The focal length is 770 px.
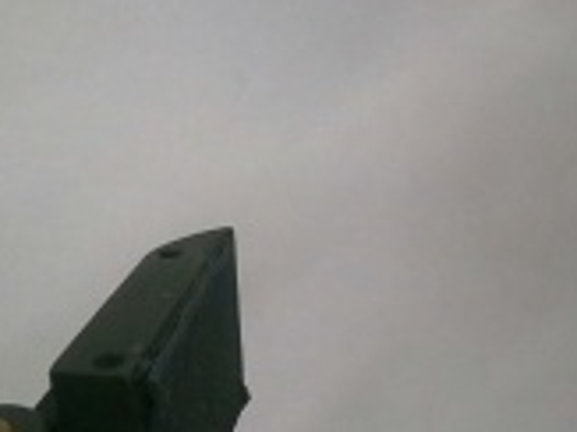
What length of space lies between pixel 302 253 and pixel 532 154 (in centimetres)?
9.2

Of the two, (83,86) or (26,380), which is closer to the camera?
(26,380)

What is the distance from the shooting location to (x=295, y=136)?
0.761 feet

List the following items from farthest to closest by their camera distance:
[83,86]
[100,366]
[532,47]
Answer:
[532,47]
[83,86]
[100,366]

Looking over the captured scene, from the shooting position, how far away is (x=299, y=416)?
0.626 ft

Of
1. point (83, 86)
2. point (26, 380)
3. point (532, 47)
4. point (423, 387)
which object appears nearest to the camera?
point (26, 380)

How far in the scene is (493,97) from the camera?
0.259 m

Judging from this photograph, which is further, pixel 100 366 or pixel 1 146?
pixel 1 146

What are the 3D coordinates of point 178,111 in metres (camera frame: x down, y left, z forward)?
(-0.029, 0.030, 0.226)

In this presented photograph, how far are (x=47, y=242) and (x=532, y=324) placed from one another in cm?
13.5

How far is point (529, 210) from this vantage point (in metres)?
0.240

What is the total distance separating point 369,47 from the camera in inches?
10.08

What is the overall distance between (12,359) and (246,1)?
0.433ft

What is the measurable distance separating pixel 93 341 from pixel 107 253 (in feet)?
0.408

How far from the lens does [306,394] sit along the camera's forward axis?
0.194 metres

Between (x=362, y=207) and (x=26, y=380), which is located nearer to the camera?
(x=26, y=380)

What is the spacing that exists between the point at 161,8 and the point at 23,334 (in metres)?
0.109

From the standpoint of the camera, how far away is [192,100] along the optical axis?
22.9 centimetres

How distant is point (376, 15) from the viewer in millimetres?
264

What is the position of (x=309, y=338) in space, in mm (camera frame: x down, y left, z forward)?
(32, -6, 202)

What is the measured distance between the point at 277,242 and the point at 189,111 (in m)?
0.047

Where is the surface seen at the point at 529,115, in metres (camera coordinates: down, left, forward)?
(-0.035, -0.083, 0.260)

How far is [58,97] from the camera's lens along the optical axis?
21.9 centimetres
